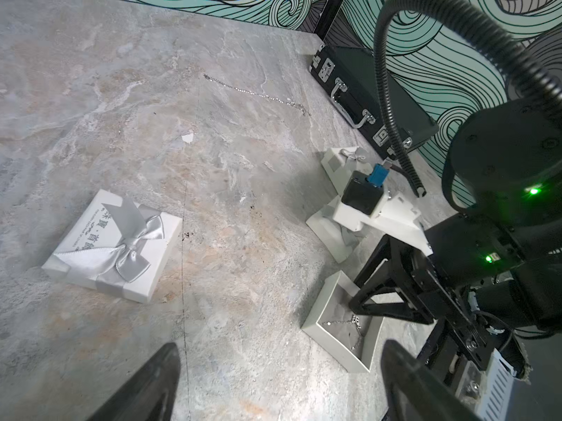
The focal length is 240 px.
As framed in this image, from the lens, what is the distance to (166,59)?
1.273 ft

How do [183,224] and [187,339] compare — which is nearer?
[187,339]

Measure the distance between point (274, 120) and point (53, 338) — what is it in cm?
38.5

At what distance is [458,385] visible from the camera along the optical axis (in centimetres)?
30.8

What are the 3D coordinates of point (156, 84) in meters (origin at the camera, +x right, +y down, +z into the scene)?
(-0.185, -0.174, 0.352)

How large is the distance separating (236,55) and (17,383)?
52.5 cm

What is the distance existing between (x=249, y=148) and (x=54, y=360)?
29.9 centimetres

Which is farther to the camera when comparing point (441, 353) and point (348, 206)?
point (441, 353)

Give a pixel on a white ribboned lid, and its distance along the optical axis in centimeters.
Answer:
(115, 242), 19.5 centimeters

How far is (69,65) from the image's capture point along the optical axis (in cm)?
30.7

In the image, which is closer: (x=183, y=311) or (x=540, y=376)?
(x=183, y=311)

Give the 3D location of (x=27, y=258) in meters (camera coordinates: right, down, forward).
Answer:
(-0.212, 0.037, 0.196)

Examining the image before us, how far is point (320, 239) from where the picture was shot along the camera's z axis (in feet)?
1.101

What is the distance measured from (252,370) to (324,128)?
414 millimetres

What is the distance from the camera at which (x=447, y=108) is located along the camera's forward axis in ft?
1.989

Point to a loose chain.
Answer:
(257,94)

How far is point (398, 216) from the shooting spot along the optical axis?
22.0 cm

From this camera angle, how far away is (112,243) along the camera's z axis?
0.194 meters

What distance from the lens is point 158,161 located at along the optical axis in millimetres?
291
